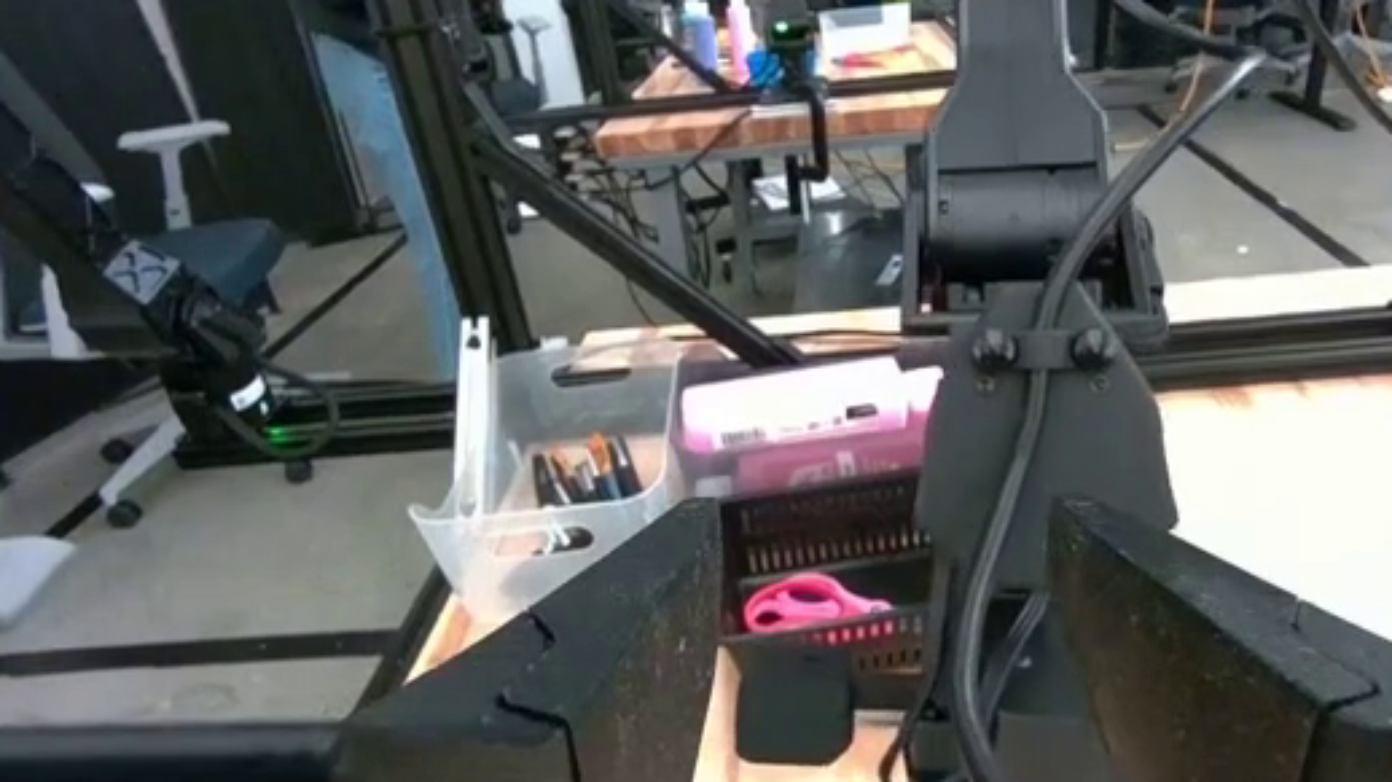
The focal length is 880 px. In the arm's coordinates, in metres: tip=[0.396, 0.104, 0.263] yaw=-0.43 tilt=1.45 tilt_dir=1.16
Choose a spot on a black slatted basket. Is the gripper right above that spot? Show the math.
Black slatted basket: pixel (834, 530)
Where the gripper would land: below the picture
Gap right in the picture ≈ -0.036 m
Gap up in the picture ≈ 0.323 m
Picture right, in the arm's axes = (cos(yaw), sin(yaw)) = (cos(-0.43), sin(-0.43)) = (0.909, -0.417)
Picture up, in the arm's axes = (-sin(yaw), cos(yaw)) = (0.417, 0.909)
Move = gap right × picture right + gap up × picture up = -0.036 × (0.909, -0.417) + 0.323 × (0.417, 0.909) = (0.102, 0.309) m
Goal = tip + move = (0.396, 0.104) + (0.102, 0.309) = (0.498, 0.413) m
Length of the move = √(0.102² + 0.309²) = 0.325 m
Lined up (within 0.02 m)? 0.325 ≥ 0.02, so no
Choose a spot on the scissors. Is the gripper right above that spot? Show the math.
Scissors: pixel (815, 589)
Where the gripper would land: below the picture
Gap right in the picture ≈ -0.049 m
Gap up in the picture ≈ 0.286 m
Picture right, in the arm's axes = (cos(yaw), sin(yaw)) = (cos(-0.43), sin(-0.43)) = (0.909, -0.417)
Picture up, in the arm's axes = (-sin(yaw), cos(yaw)) = (0.417, 0.909)
Move = gap right × picture right + gap up × picture up = -0.049 × (0.909, -0.417) + 0.286 × (0.417, 0.909) = (0.075, 0.280) m
Goal = tip + move = (0.396, 0.104) + (0.075, 0.280) = (0.471, 0.384) m
Length of the move = √(0.075² + 0.280²) = 0.290 m
Lined up (within 0.02 m)? 0.290 ≥ 0.02, so no
